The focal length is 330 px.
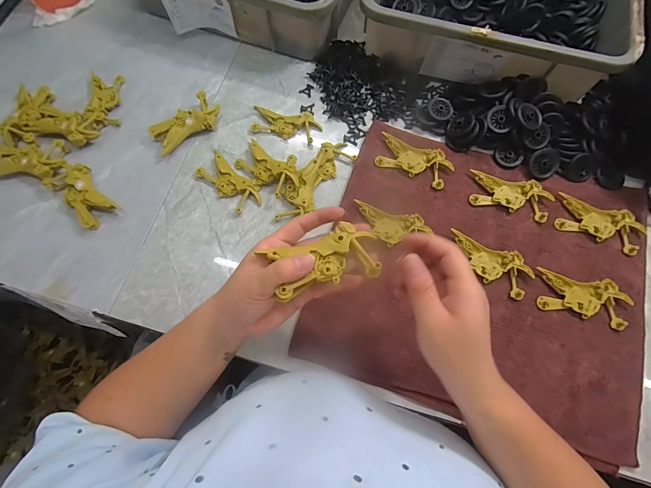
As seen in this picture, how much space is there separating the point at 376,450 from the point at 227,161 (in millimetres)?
390

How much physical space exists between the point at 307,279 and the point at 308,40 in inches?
15.59

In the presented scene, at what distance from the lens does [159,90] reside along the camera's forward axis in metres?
0.504

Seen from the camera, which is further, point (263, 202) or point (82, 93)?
point (82, 93)

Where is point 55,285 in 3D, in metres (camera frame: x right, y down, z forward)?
(-0.343, 0.052, 0.413)

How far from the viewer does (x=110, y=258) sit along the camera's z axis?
0.422m

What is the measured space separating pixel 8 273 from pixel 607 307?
74.3 centimetres

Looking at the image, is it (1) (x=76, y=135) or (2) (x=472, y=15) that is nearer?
(1) (x=76, y=135)

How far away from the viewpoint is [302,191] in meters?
0.434

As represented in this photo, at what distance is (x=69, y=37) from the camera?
21.39 inches

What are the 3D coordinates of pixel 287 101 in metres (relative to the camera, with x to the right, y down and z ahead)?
(-0.058, -0.220, 0.500)

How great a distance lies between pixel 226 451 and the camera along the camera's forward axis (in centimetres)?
22.5

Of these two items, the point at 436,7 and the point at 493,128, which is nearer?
the point at 493,128

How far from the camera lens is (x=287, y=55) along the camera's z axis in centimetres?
52.4

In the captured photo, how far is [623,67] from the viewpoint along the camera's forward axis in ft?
1.312

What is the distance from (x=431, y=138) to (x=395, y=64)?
0.456 feet

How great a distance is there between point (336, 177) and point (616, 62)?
1.218ft

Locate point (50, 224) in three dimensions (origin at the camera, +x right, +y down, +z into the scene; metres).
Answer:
(-0.377, -0.027, 0.446)

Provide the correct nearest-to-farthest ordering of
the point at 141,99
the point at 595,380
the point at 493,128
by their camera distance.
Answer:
1. the point at 595,380
2. the point at 493,128
3. the point at 141,99

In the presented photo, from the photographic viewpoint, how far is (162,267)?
0.418 metres

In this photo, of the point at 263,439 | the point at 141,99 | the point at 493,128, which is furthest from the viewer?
the point at 141,99

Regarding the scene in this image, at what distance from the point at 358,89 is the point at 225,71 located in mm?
217

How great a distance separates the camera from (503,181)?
0.437m
